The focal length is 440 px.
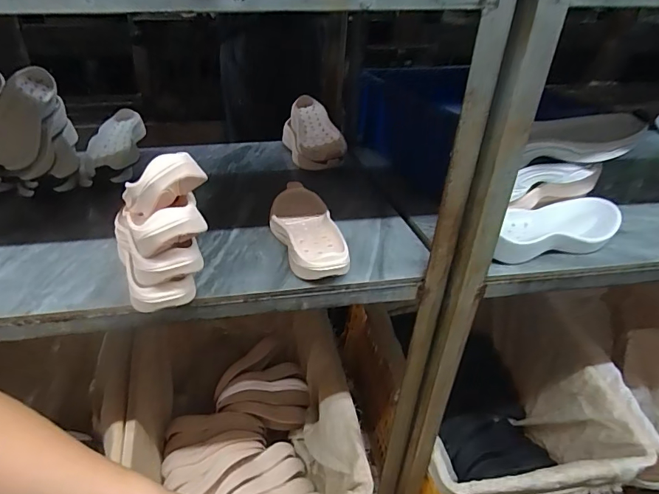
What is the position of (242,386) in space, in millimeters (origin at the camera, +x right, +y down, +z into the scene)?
(-259, 413, 1286)

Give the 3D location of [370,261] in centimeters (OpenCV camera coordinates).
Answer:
(6.2, 2.2, 69.5)

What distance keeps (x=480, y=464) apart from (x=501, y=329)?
1.443 ft

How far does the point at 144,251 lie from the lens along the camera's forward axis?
508 mm

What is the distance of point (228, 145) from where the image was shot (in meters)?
1.13

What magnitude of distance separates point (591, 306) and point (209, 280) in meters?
1.41

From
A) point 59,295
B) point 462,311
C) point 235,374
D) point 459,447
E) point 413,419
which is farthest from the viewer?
point 235,374

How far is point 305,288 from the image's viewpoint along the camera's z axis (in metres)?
0.64

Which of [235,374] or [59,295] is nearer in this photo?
[59,295]

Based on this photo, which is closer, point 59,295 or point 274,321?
point 59,295

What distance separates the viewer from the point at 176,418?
121.0cm

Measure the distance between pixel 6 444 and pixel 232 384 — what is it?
41.61 inches

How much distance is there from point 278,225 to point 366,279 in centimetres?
17.6

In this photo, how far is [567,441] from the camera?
1.19 metres

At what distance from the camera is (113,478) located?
29.2 cm

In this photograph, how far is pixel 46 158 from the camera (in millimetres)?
831

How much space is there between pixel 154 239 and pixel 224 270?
0.19 m

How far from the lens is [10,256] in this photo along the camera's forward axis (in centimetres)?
65.9

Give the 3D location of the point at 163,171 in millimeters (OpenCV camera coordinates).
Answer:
(-178, -81, 458)

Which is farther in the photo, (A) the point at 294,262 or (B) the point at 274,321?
(B) the point at 274,321

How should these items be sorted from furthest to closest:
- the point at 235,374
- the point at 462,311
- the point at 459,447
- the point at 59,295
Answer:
the point at 235,374 → the point at 459,447 → the point at 462,311 → the point at 59,295

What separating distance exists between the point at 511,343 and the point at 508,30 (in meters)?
1.13

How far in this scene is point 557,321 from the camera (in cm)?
132.3
